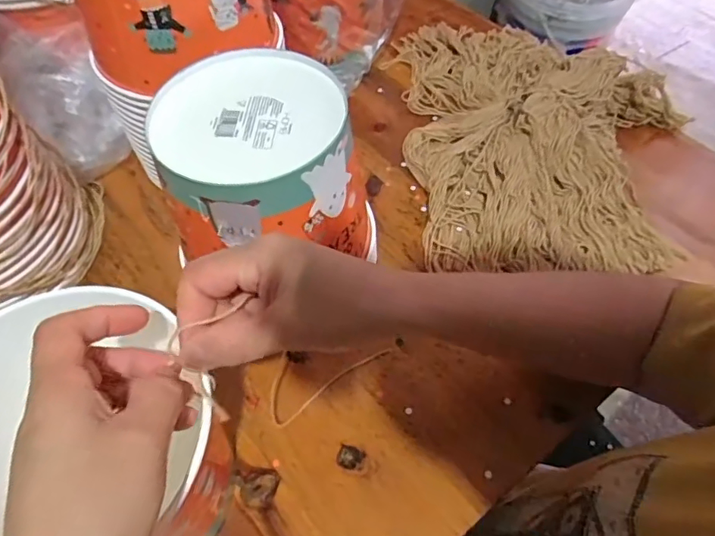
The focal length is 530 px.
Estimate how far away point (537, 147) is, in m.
0.515
